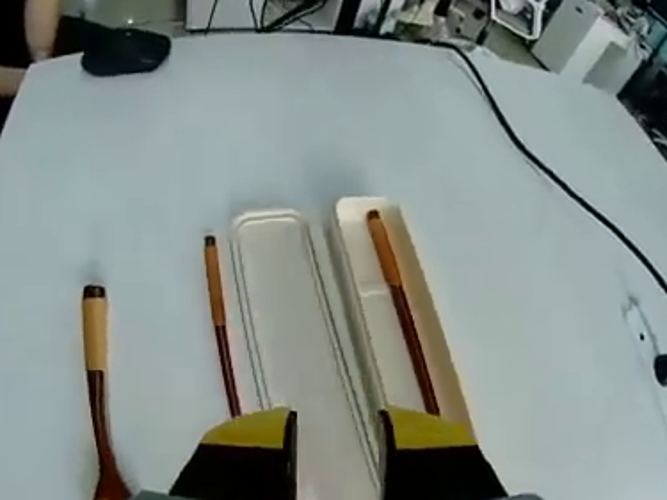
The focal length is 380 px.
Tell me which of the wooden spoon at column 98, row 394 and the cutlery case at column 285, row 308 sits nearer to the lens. the wooden spoon
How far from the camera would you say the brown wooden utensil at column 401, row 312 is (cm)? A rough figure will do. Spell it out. twenty-five centimetres
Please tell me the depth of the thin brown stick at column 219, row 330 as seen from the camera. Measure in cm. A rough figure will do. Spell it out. twenty-two centimetres
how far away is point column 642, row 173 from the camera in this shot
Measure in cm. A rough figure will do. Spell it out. fifty-four centimetres
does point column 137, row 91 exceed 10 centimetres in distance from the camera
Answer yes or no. yes
